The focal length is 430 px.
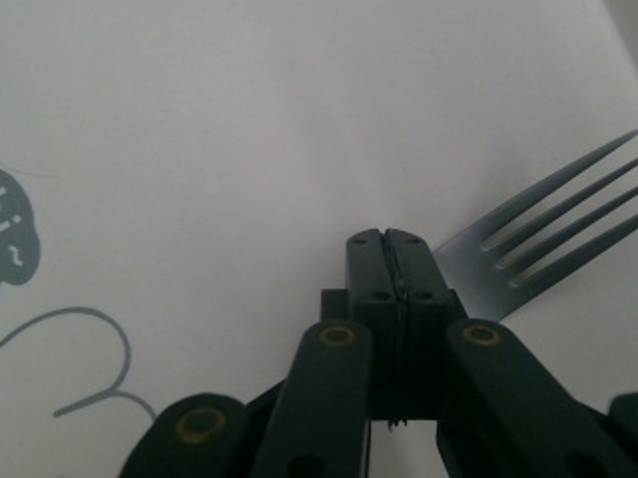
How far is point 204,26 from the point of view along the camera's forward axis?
123mm

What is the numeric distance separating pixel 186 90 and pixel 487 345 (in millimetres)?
102

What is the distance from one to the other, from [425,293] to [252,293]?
0.175 feet

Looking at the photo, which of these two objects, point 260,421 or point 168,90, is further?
point 168,90

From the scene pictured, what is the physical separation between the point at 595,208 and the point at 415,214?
0.05 metres

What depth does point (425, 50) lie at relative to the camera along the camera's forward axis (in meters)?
0.12

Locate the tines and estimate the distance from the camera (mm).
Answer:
[561, 214], 111 mm

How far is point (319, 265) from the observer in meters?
0.11

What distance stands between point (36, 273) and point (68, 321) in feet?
0.05

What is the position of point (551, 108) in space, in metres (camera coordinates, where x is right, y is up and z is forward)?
(0.063, 0.036, 0.114)

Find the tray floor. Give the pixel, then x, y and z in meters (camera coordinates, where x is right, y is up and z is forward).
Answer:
(222, 120), at (-0.026, 0.032, 0.120)

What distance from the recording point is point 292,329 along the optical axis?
0.372ft

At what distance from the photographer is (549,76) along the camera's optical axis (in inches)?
4.53

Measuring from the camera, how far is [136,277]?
0.12 meters

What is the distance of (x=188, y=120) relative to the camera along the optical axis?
12.1 centimetres

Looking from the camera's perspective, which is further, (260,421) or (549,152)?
(549,152)

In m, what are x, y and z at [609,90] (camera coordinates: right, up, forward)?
(0.079, 0.041, 0.113)

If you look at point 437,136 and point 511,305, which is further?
point 437,136

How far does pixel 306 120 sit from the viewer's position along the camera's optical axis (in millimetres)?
119
